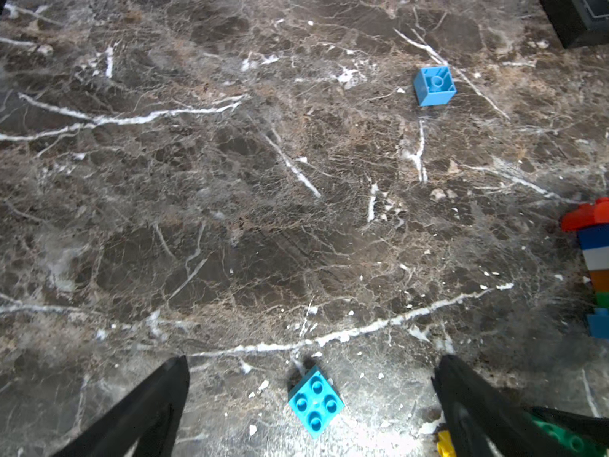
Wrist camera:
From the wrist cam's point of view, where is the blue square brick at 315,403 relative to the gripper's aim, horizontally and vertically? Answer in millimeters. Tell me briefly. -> Move the gripper 6 millimetres to the right and 115 millimetres down.
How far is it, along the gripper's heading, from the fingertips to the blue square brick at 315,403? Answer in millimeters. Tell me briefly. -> I'd say 53 millimetres.
